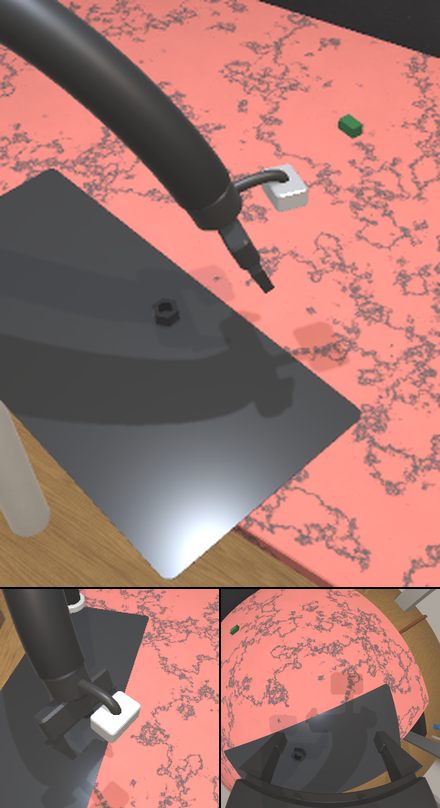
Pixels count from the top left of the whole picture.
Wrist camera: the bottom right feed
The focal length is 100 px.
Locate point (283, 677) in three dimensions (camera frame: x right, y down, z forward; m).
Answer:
(-0.107, -0.048, 0.199)

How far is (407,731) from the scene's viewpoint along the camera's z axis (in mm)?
244

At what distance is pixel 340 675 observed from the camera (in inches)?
8.35

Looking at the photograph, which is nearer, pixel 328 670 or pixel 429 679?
pixel 328 670

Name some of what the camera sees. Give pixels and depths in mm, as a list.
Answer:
- nut (297, 757): 200 mm

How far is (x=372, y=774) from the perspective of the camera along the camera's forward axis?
23.5 centimetres

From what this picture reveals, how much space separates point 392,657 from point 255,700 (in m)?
0.395

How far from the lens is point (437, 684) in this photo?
129.9 cm

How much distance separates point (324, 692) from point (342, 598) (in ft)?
1.104

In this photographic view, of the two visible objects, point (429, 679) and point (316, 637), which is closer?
point (316, 637)

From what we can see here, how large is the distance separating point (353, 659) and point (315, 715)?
0.522ft

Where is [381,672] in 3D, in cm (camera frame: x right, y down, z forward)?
(13.4, -6.9, 22.3)

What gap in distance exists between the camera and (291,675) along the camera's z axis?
201 mm

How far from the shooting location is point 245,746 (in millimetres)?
189

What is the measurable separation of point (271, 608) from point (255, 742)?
426 mm

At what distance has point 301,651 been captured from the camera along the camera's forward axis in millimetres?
201

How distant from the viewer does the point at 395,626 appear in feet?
3.639

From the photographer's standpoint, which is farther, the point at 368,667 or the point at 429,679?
the point at 429,679
